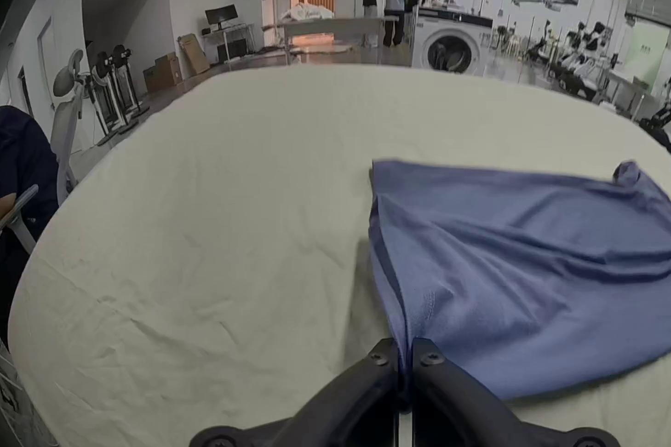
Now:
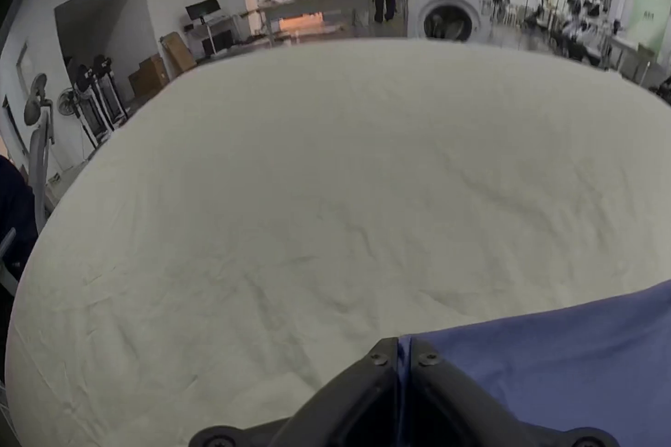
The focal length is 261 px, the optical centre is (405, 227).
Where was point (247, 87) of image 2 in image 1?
[280, 96]
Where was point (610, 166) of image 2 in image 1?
[555, 169]
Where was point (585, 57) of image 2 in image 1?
[581, 89]
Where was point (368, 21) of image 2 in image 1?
[377, 43]
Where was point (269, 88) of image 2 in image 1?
[299, 99]
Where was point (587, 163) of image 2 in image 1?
[534, 166]
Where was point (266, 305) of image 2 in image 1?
[307, 222]
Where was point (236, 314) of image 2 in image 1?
[286, 227]
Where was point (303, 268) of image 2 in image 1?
[333, 205]
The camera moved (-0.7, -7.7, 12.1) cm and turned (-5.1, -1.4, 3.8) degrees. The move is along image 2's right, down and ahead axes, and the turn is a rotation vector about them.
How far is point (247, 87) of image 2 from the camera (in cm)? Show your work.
Same point in image 1: (280, 96)
Lens distortion: too large to triangulate
Estimated depth ≈ 41.7 cm
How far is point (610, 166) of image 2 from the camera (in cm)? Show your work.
Same point in image 1: (555, 169)
Lens distortion: too large to triangulate
Estimated depth ≈ 28.2 cm
